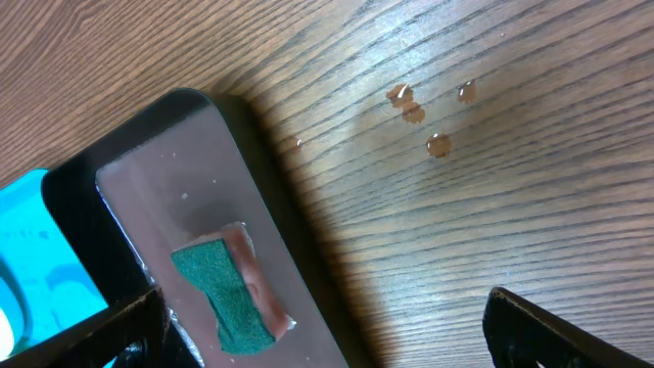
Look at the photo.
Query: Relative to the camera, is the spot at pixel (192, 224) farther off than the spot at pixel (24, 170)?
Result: no
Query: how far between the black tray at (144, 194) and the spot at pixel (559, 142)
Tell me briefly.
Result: Approximately 28.3 cm.
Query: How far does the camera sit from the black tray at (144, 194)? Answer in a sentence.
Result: It's about 26.6 cm away.
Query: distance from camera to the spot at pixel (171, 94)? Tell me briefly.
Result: About 18.0 cm.
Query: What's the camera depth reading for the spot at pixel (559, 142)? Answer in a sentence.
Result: The depth is 16.5 cm.
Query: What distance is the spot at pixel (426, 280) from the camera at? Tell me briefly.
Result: 21.4 cm from the camera.
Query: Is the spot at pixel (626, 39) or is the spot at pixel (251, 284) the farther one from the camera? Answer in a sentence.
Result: I'd go with the spot at pixel (251, 284).
